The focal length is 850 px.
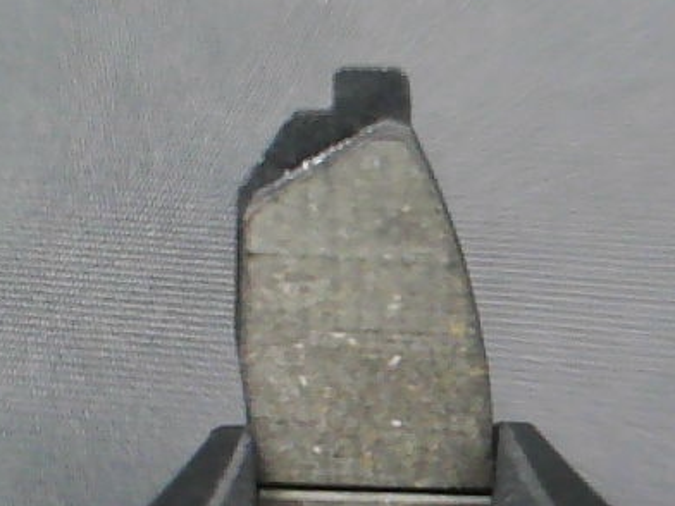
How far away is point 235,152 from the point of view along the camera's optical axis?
0.856ft

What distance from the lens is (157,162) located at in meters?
0.263

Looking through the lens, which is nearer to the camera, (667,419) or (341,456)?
(341,456)

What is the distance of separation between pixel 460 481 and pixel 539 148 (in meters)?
0.155

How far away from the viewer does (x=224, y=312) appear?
247mm

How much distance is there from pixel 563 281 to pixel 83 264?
14.0 cm

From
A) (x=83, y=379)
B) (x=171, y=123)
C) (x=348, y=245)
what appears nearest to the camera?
(x=348, y=245)

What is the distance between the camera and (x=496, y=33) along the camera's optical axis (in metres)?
0.263

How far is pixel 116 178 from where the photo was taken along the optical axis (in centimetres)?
26.3

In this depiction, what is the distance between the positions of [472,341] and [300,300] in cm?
2.4

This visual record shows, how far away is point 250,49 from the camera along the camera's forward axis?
271 mm

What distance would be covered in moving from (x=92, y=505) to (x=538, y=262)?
0.141m

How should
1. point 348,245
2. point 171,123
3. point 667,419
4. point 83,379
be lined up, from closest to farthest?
point 348,245 → point 667,419 → point 83,379 → point 171,123

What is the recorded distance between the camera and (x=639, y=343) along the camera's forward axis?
0.230m

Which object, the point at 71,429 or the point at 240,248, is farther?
the point at 71,429

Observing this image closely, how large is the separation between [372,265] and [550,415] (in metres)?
0.133

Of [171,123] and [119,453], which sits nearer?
[119,453]

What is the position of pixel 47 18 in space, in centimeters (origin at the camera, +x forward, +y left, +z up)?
(28.3, 9.4, 7.6)

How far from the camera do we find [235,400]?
23.8 cm

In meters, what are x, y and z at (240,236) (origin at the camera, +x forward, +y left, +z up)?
(0.115, 0.013, 0.002)

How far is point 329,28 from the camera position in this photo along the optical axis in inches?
10.64

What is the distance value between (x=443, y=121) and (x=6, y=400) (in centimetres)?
15.1

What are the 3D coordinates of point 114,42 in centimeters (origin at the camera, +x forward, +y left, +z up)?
(27.8, 7.1, 6.7)
